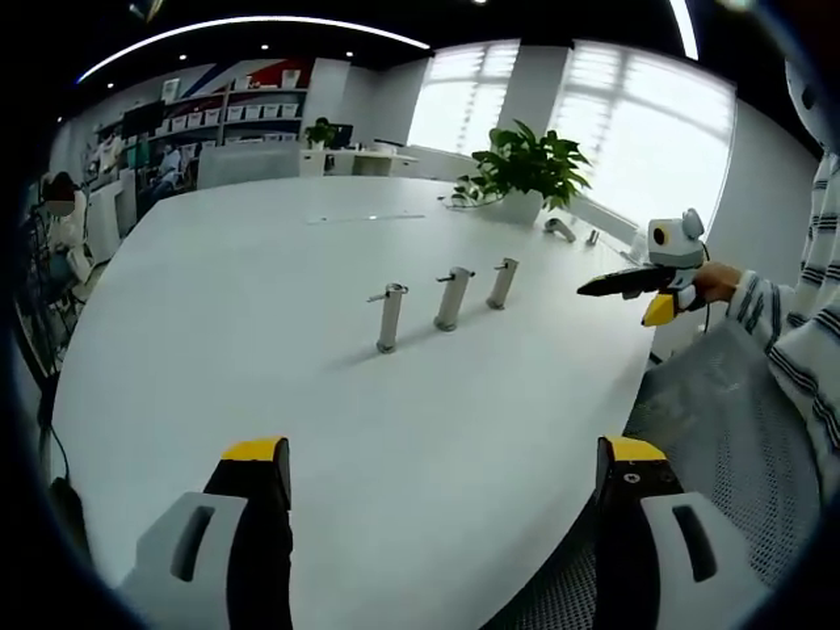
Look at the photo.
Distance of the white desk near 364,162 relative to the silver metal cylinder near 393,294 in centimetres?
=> About 383 cm, straight-line.
